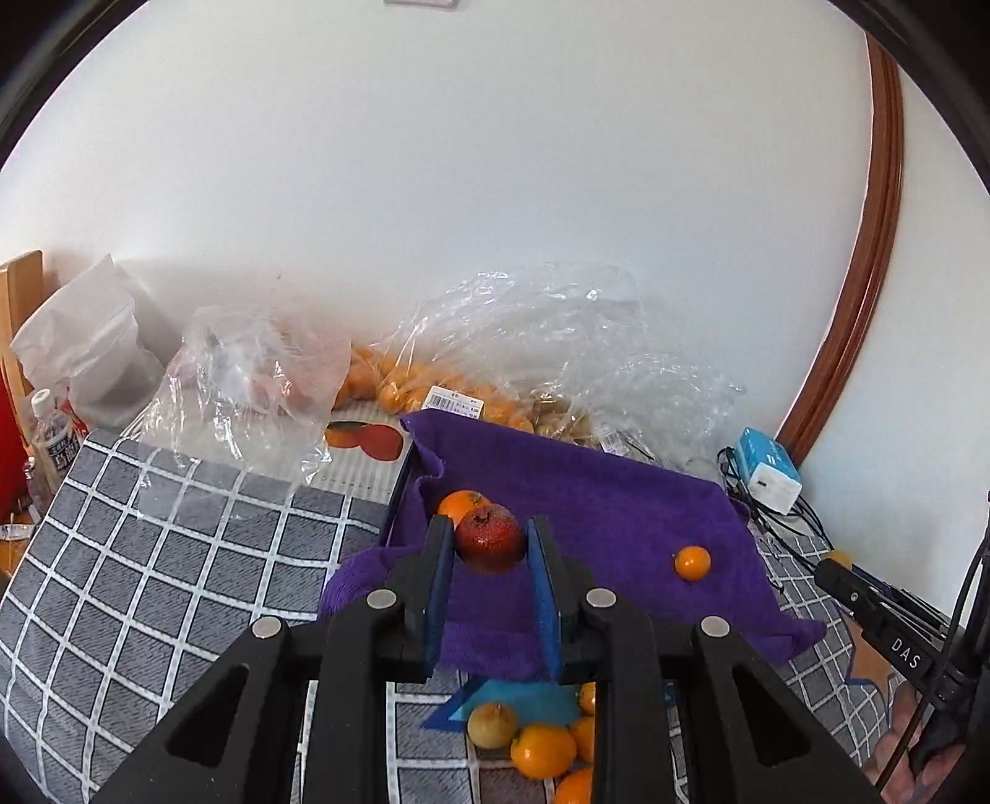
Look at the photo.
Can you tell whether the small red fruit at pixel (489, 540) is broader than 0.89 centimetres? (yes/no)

Yes

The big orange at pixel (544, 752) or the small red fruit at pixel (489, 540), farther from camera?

big orange

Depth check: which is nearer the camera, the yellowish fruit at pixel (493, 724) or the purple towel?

yellowish fruit

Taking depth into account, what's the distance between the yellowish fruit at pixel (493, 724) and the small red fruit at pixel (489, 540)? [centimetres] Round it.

12

